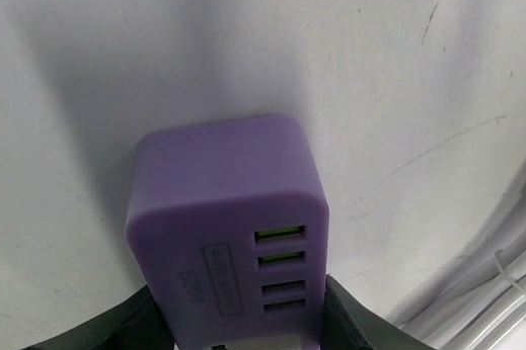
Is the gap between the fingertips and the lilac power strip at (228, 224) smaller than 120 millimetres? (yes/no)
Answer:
yes
